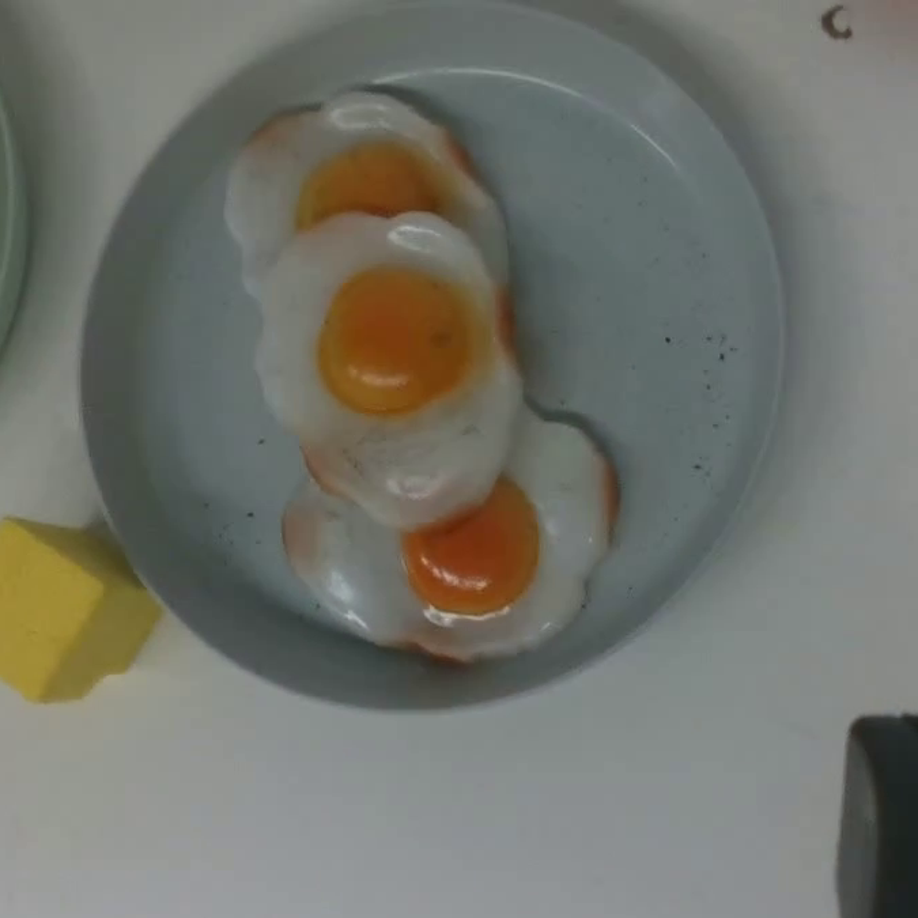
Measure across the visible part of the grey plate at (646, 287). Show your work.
Real size ≈ 18.7 cm
Edge pixels: (89, 321), (779, 390)
Size in the image = √((779 - 89)² + (390 - 321)²) = 693 px
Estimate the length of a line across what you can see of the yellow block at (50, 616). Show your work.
Real size ≈ 4.3 cm
Edge pixels: (9, 684), (97, 540)
Size in the image = √((97 - 9)² + (684 - 540)²) = 169 px
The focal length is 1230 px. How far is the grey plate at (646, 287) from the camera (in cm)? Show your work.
Depth = focal length · real size / size in the image = 1230 · 18.7 / 693 = 33.2 cm
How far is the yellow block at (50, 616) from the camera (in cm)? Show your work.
Depth = focal length · real size / size in the image = 1230 · 4.3 / 169 = 31.3 cm
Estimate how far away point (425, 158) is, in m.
0.331
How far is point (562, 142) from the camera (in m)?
0.330
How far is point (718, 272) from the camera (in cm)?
31.8
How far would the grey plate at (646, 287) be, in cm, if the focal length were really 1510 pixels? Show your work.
Depth = focal length · real size / size in the image = 1510 · 18.7 / 693 = 40.7 cm
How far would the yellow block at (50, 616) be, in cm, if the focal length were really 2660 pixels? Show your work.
Depth = focal length · real size / size in the image = 2660 · 4.3 / 169 = 67.7 cm
